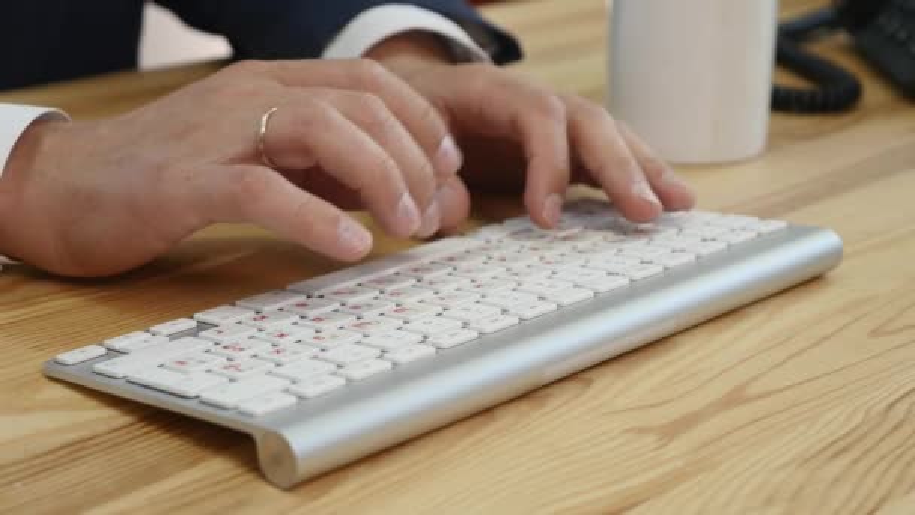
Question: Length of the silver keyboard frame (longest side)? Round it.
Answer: around 23 cm

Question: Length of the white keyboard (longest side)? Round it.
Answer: around 24 cm

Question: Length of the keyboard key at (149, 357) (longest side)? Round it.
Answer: around 4 cm

